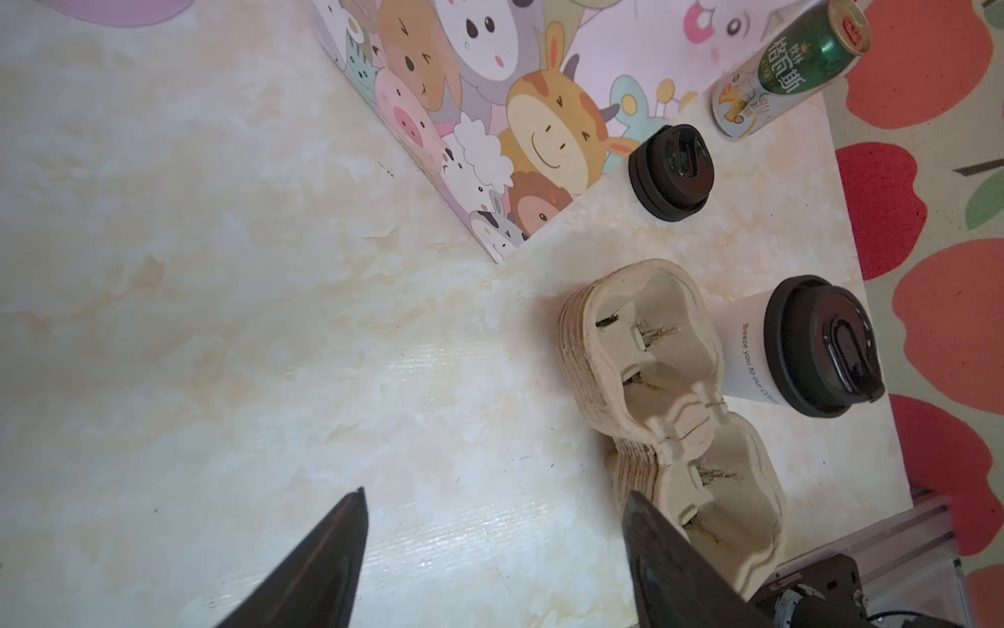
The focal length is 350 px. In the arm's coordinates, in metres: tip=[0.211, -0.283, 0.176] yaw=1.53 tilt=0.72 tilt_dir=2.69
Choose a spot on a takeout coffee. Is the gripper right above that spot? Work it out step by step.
Takeout coffee: pixel (803, 349)
Going straight down, the gripper lands at: (413, 427)
Error right in the picture ≈ 0.222 m
Error up in the picture ≈ 0.046 m
Picture right, in the arm's axes = (cos(yaw), sin(yaw)) = (cos(1.53), sin(1.53)) = (0.041, 0.999)
Picture up, in the arm's axes = (-sin(yaw), cos(yaw)) = (-0.999, 0.041)
Move = error right · picture right + error up · picture up = 0.222 · (0.041, 0.999) + 0.046 · (-0.999, 0.041) = (-0.037, 0.224) m
New position = tip + move = (0.211, -0.283) + (-0.037, 0.224) = (0.174, -0.059) m
Length of the move = √((-0.037)² + 0.224²) = 0.227 m
Lined up (within 0.02 m)? 0.227 ≥ 0.02, so no
